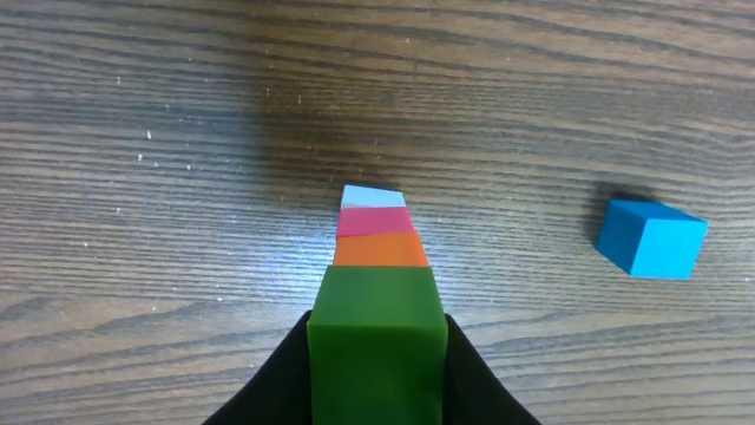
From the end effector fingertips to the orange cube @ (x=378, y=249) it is 2.3 centimetres.
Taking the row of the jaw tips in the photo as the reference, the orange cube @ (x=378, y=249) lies above it.
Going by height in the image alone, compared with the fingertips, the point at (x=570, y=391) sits lower.
